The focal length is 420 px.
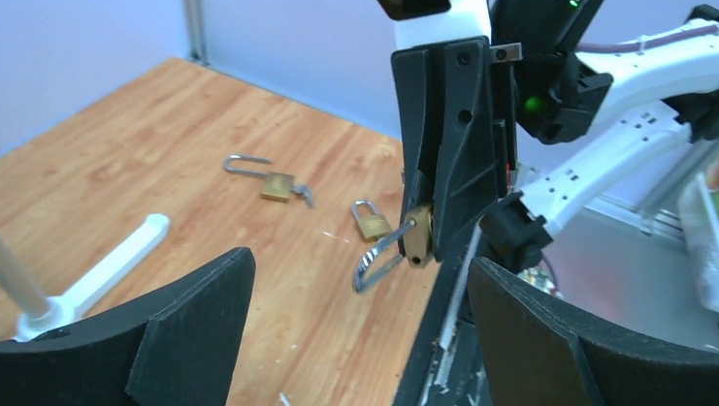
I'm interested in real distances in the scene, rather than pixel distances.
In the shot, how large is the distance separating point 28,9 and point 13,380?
31.27 inches

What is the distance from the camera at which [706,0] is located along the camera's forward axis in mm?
587

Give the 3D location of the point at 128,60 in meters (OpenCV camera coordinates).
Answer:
(-0.462, -0.285, 0.834)

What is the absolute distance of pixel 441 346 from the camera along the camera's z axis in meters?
0.556

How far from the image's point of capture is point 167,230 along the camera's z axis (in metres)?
0.599

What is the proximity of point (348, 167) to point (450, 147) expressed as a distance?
54.4 cm

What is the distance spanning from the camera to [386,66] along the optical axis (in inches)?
33.25

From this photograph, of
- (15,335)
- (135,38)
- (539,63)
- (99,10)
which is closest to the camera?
(539,63)

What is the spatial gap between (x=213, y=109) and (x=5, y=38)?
324 mm

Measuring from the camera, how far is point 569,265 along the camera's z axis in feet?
2.267

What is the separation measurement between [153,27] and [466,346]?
851 millimetres

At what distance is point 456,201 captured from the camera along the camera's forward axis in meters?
0.238

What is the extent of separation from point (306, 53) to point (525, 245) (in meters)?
0.619

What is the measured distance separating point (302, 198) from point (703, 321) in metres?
0.669

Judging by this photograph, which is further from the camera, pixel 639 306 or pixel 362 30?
pixel 362 30

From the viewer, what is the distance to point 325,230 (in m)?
0.662

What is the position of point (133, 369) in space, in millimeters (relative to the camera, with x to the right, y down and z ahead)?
(-39, 29, 72)

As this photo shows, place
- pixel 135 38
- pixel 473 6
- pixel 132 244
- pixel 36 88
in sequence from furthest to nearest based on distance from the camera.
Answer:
1. pixel 135 38
2. pixel 36 88
3. pixel 132 244
4. pixel 473 6

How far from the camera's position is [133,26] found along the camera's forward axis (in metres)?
0.814

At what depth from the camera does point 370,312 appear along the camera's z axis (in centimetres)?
57.4

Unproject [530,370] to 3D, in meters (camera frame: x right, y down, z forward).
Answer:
(0.037, 0.037, 0.090)

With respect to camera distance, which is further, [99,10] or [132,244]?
[99,10]

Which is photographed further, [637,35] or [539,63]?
[637,35]
